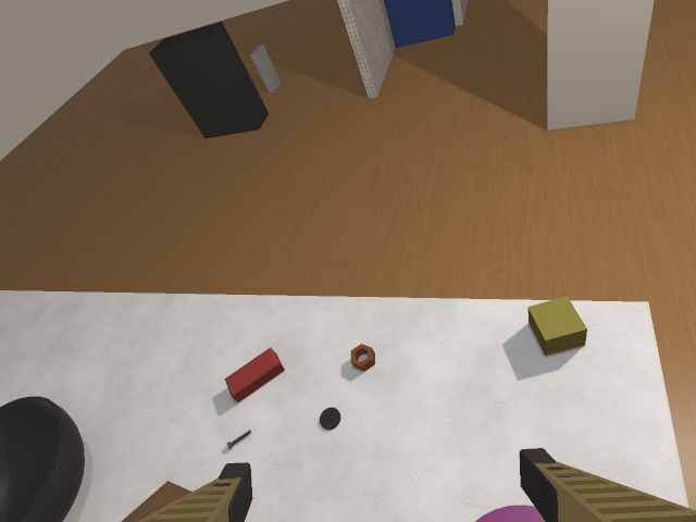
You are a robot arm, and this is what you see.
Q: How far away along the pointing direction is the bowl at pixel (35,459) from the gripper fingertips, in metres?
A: 0.264
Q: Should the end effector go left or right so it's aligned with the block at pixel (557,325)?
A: right
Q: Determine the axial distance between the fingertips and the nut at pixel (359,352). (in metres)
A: 0.231
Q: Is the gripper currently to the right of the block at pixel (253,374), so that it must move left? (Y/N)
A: Y.
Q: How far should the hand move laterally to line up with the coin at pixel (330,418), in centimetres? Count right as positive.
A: -2.7
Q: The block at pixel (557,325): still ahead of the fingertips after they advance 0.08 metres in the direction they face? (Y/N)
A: Y.
